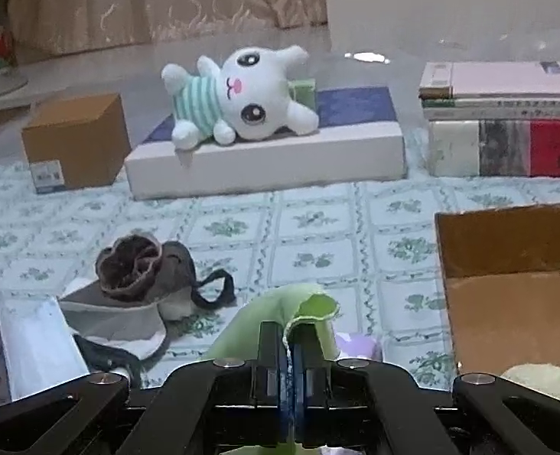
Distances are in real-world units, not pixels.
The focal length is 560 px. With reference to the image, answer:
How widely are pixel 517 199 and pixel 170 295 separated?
0.387 m

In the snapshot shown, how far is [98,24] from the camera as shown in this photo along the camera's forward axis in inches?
88.35

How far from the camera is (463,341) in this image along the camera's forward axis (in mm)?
406

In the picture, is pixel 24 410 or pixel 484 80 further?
pixel 484 80

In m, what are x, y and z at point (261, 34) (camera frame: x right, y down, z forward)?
(-0.071, -0.717, 2.051)

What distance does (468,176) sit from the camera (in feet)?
2.259

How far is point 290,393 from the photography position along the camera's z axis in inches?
4.04

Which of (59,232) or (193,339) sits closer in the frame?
(193,339)

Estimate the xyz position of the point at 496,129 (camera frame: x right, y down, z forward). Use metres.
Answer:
(0.262, -0.117, 0.654)

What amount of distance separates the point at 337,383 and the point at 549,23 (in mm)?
1606

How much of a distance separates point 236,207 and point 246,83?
153 millimetres

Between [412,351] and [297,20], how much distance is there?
193.2cm

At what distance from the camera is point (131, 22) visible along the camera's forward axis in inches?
87.31

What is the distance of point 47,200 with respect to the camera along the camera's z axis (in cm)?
77.4

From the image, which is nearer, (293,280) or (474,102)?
(293,280)

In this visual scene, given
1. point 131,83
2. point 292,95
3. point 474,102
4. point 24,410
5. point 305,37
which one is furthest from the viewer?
point 305,37

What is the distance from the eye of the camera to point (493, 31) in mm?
1429

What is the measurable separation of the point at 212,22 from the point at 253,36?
0.253m

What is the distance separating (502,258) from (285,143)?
318mm

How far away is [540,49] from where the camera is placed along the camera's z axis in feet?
4.268

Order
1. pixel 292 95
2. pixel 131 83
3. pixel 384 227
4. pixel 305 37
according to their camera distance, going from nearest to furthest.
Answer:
pixel 384 227 → pixel 292 95 → pixel 131 83 → pixel 305 37

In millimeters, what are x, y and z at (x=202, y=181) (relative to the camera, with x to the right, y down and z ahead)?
(-98, -58, 717)

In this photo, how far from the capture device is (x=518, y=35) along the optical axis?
1417 millimetres
